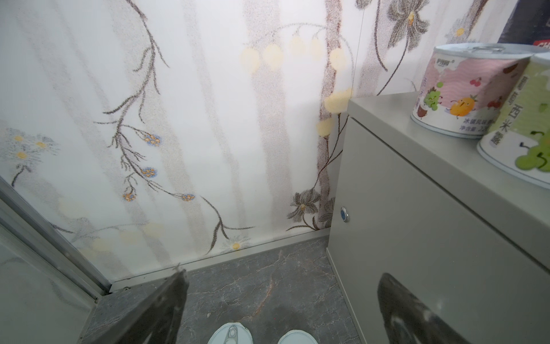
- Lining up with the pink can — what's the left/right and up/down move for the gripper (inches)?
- right: 6.1 in; up: 3.3 in
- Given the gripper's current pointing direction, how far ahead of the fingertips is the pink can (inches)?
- 4.1 in
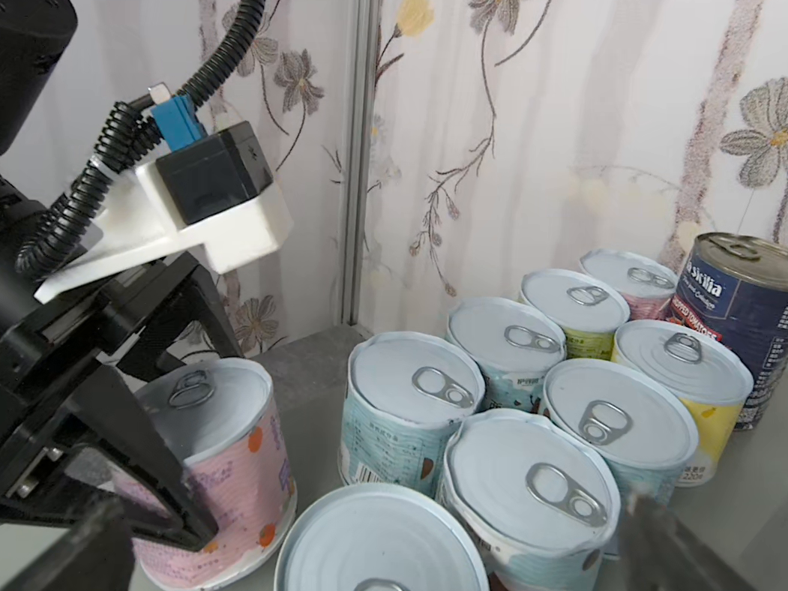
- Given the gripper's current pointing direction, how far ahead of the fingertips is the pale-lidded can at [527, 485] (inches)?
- 3.4 in
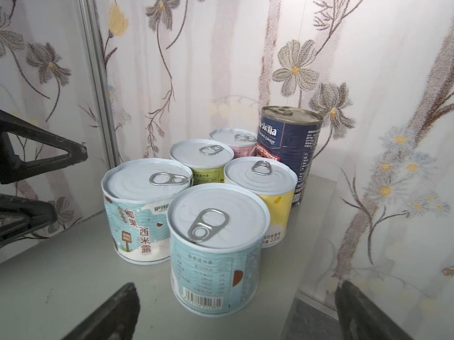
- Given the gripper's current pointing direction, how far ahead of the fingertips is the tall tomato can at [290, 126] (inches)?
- 6.3 in
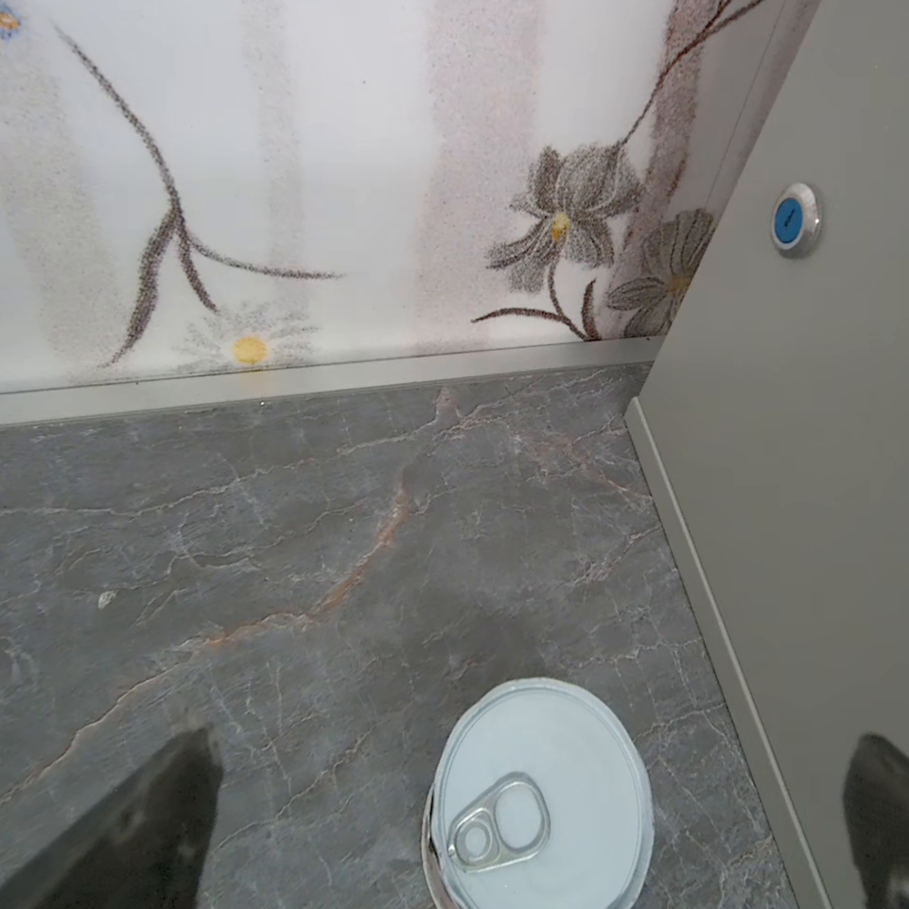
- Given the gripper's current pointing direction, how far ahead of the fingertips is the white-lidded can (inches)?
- 2.3 in
